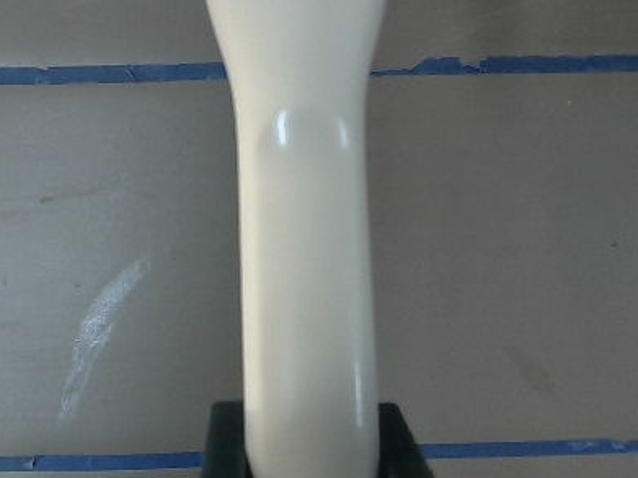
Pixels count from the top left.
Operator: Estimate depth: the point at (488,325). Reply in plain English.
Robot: It's 481 mm away.
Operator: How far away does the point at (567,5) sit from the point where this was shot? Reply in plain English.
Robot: 447 mm.
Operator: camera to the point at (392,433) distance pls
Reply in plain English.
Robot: Depth: 148 mm.
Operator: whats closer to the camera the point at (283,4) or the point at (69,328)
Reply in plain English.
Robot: The point at (283,4) sits closer.
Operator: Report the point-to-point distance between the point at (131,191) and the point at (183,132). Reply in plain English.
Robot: Roughly 48 mm in a straight line.
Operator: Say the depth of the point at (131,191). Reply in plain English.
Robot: Depth: 445 mm.
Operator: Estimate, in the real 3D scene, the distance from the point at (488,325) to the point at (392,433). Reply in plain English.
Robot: Best guess: 345 mm.
